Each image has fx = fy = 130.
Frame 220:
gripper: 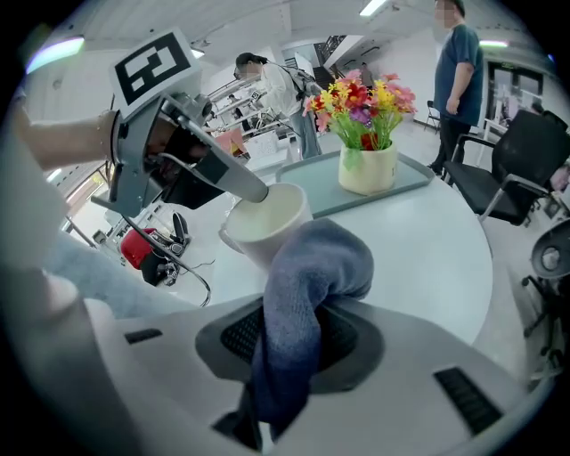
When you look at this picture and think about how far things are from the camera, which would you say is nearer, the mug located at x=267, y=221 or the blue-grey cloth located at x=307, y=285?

The nearer to the camera, of the mug located at x=267, y=221 and the blue-grey cloth located at x=307, y=285, is the blue-grey cloth.

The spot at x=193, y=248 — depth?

The camera's distance to the spot at x=193, y=248 comes out to 1380 mm.

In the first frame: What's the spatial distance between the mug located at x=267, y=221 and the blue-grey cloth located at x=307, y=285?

distance from the mug located at x=267, y=221 to the blue-grey cloth located at x=307, y=285 is roughly 89 mm

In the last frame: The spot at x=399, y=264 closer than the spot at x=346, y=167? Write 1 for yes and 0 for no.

1

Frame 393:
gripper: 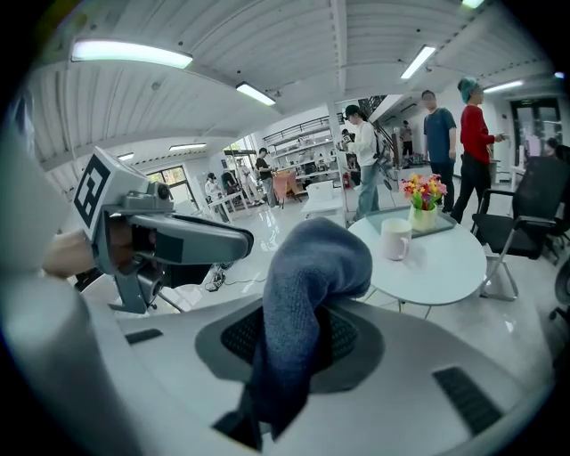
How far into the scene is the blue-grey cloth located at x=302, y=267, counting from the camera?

The photo places the blue-grey cloth located at x=302, y=267 at a depth of 73 mm.

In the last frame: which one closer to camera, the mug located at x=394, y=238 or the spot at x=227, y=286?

Between the spot at x=227, y=286 and the mug located at x=394, y=238, the nearer to the camera turns out to be the mug located at x=394, y=238.

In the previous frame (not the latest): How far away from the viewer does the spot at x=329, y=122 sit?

The distance from the camera to the spot at x=329, y=122 is 155 mm.

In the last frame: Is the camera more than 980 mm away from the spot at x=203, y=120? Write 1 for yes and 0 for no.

1

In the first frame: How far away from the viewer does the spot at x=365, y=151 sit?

From where the picture was taken, the spot at x=365, y=151 is about 170 mm away.

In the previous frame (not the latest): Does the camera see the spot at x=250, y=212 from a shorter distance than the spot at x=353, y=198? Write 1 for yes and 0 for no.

1

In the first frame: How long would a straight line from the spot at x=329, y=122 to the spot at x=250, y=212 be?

In the real scene, the spot at x=329, y=122 and the spot at x=250, y=212 are separated by 162 mm, point to point.

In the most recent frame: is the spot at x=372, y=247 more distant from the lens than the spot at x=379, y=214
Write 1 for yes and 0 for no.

0

